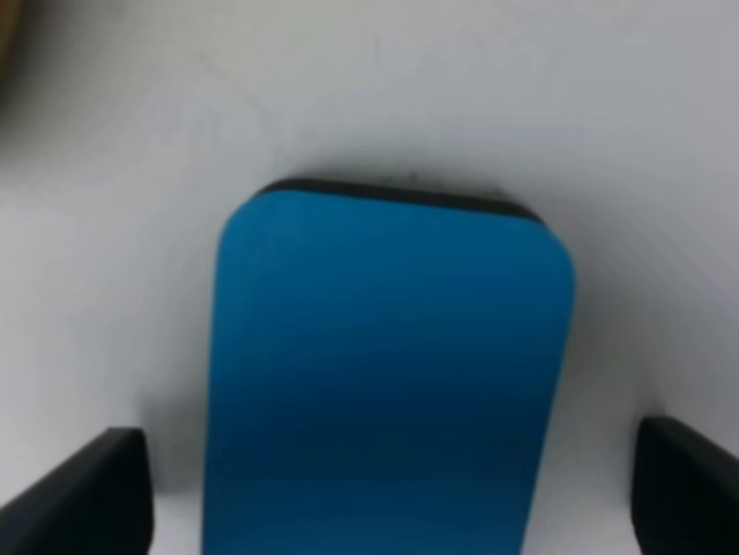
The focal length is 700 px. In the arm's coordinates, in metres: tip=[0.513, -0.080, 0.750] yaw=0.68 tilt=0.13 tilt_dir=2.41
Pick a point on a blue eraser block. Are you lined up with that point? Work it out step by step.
Blue eraser block: at (381, 370)
Spot straight below the gripper: (386, 454)
Error right in the image: about -0.001 m
Error up in the image: about 0.015 m
Image right, in the arm's axes = (cos(yaw), sin(yaw)) = (cos(0.68), sin(0.68)) = (0.778, 0.629)
Image up, in the arm's axes = (-sin(yaw), cos(yaw)) = (-0.629, 0.778)
Move = error right * image right + error up * image up = -0.001 * (0.778, 0.629) + 0.015 * (-0.629, 0.778) = (-0.010, 0.011) m
New position = tip + move = (0.513, -0.080) + (-0.010, 0.011) = (0.503, -0.069) m
Distance to move = sqrt((-0.010)^2 + 0.011^2) = 0.015 m
Lined up (within 0.02 m)? 0.015 < 0.02, so yes
